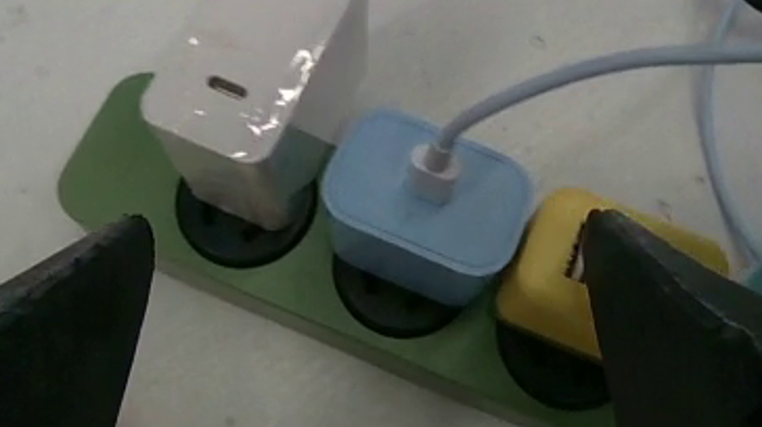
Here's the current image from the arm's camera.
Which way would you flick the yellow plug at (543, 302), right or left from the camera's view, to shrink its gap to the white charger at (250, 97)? left
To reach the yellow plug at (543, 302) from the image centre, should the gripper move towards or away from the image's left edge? away from
